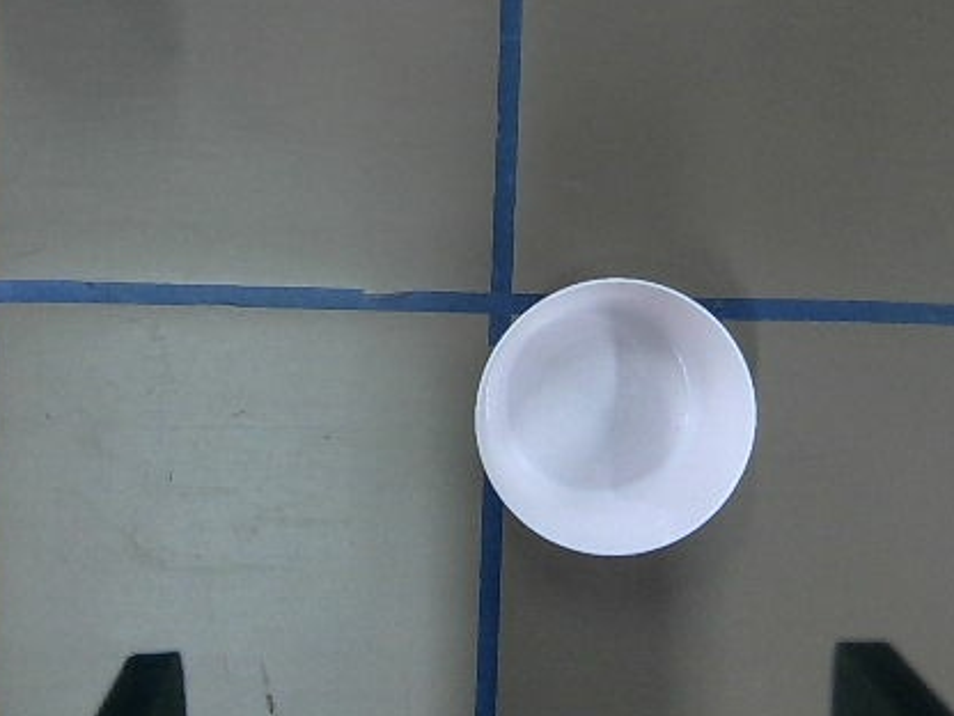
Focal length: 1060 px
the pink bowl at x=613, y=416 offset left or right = 7.6 centimetres right
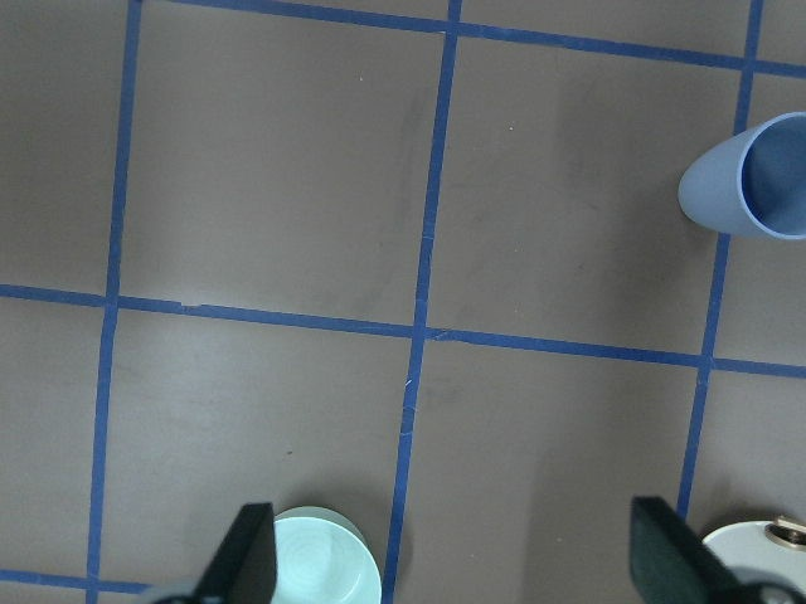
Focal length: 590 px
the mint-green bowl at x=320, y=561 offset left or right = 8.4 centimetres left
